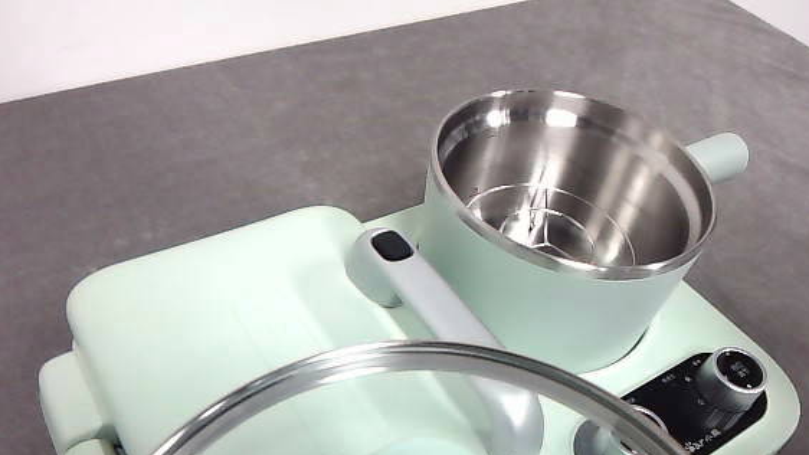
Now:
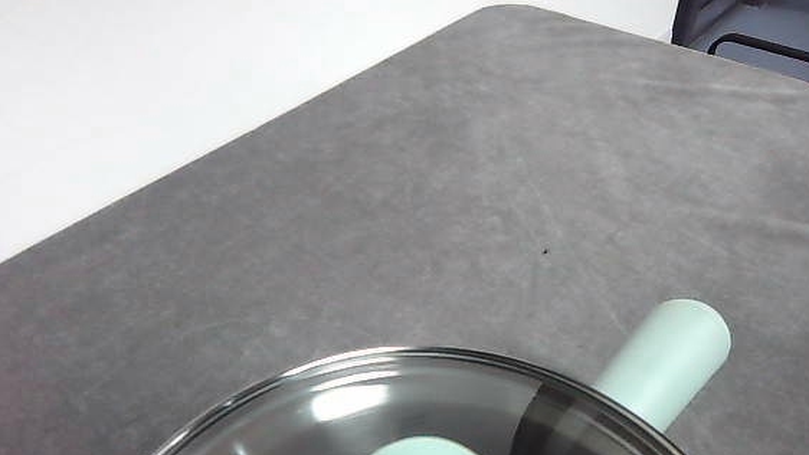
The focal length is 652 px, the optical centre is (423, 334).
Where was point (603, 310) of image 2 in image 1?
hidden
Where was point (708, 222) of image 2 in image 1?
[775, 158]
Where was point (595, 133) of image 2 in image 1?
[716, 82]
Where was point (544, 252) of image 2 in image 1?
hidden
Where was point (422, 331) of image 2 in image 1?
hidden
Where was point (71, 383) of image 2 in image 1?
[337, 121]
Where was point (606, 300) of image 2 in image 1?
hidden
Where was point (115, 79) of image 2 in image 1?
out of view
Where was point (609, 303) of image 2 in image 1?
hidden
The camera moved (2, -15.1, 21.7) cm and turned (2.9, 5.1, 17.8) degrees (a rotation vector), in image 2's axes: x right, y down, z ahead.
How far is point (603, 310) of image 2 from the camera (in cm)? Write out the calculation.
Same point in image 1: hidden, so can't triangulate
Depth ≈ 41.6 cm
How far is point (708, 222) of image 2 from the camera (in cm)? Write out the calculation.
Same point in image 1: (775, 158)
Lens distortion: small
Corrected for the turn = (775, 158) rotated by (-2.9, -5.1, -17.8) degrees = (639, 114)
Shift in y = 114 − 222 = -108 px
Pixels from centre = 114 − 334 = -220 px
Depth = (focal length × move down − pixels from centre × move ahead) / shift = (652 × (-15.1) − (-220) × 21.7) / (-108) = (-9845.2 − (-4774)) / (-108) = -5071.2 / (-108) = 47.0 cm
